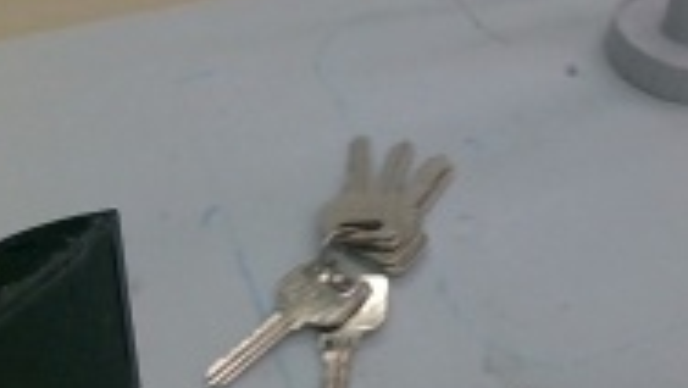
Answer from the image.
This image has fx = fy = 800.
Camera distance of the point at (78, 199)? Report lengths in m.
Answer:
0.27 meters
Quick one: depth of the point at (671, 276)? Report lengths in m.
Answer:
0.24 meters
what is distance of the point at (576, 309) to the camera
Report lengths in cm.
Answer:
23 centimeters
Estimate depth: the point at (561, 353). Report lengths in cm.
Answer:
22 centimeters
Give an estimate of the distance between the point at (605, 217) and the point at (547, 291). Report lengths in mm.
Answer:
38 millimeters
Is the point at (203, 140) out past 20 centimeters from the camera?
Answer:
yes
